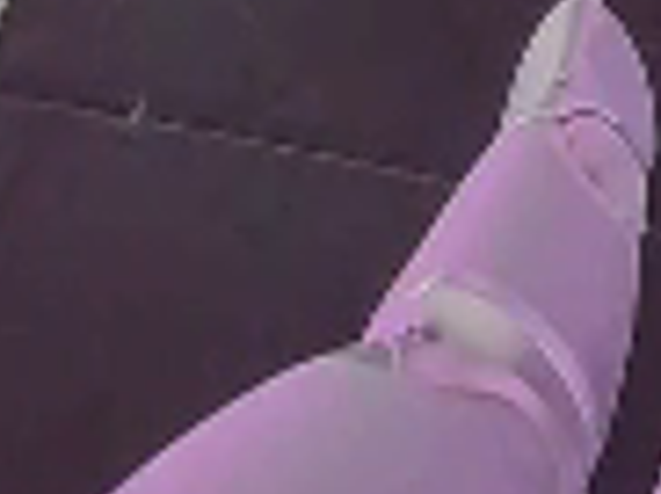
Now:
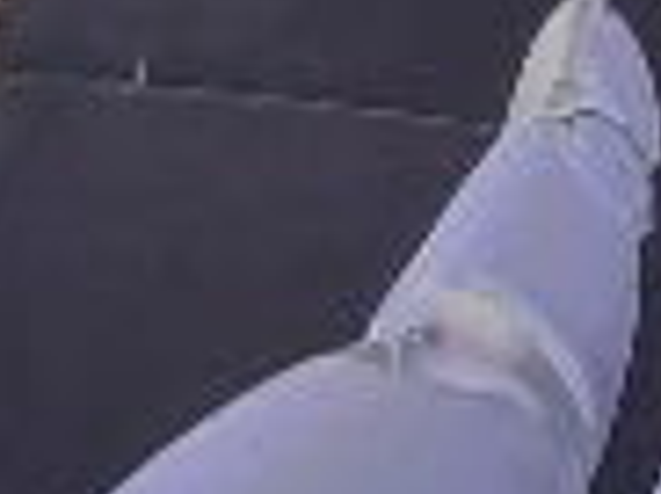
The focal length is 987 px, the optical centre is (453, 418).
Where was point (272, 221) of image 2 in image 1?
[261, 268]
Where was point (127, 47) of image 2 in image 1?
[124, 80]
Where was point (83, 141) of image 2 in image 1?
[77, 172]
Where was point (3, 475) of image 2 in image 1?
out of view
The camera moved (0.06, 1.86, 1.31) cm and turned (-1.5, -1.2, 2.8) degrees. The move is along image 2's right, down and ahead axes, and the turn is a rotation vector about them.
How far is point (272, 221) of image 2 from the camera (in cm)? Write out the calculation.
Same point in image 1: (261, 268)
Lens distortion: too large to triangulate
Depth ≈ 93.1 cm
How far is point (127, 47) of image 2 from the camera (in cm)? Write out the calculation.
Same point in image 1: (124, 80)
Lens distortion: too large to triangulate
Depth ≈ 108.1 cm
